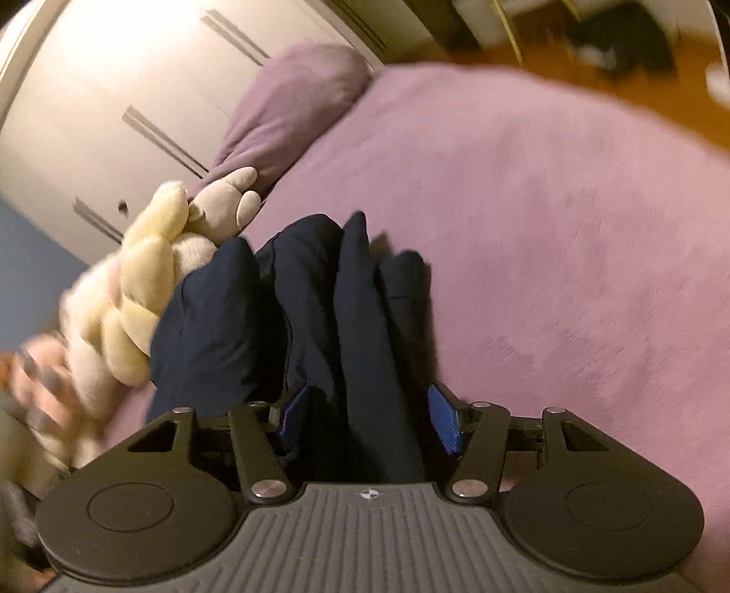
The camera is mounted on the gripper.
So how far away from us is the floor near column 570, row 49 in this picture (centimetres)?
107.6cm

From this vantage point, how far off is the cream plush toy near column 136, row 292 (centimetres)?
59.1cm

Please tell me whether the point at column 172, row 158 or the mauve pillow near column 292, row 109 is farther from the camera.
the point at column 172, row 158

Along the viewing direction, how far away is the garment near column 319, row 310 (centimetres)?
17.1cm

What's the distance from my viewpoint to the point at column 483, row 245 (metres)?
0.209m

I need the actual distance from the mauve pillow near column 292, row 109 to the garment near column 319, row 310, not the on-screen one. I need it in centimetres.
68.1cm

